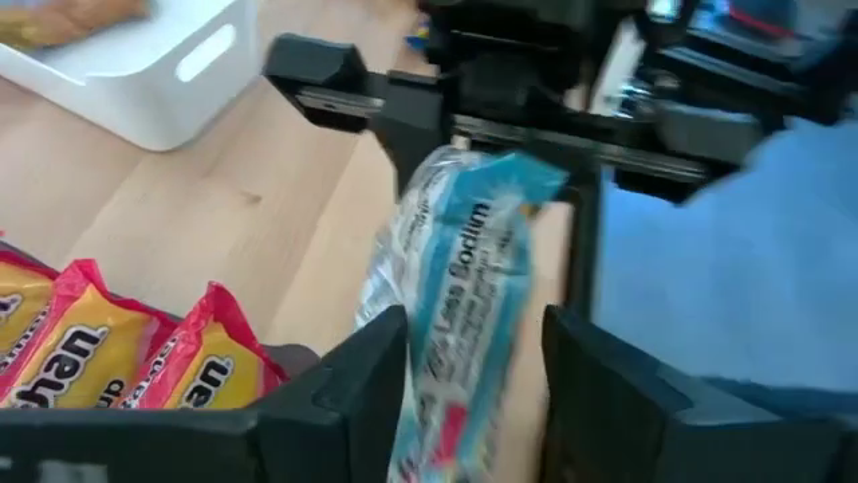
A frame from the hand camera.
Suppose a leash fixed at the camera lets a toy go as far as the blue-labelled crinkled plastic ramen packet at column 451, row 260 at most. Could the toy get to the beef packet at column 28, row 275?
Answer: no
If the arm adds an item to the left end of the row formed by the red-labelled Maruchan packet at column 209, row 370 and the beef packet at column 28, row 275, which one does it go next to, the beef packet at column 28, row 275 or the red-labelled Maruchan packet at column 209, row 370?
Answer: the beef packet
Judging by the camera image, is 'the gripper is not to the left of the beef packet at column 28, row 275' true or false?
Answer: true
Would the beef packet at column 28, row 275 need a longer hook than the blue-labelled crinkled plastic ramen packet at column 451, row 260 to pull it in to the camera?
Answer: yes
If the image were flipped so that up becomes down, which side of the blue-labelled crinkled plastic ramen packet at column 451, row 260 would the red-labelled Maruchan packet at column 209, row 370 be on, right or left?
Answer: left
